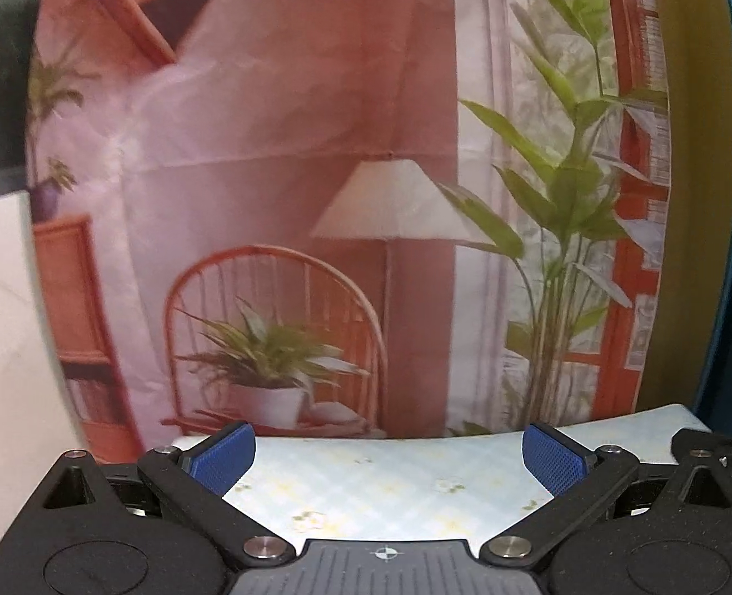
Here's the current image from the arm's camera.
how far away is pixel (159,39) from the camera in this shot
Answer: 0.470 m
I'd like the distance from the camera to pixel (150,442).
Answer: 0.695 m
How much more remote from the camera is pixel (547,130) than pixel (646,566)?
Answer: 0.491 m
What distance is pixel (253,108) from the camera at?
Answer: 0.518 m
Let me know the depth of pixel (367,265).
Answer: 0.599 m
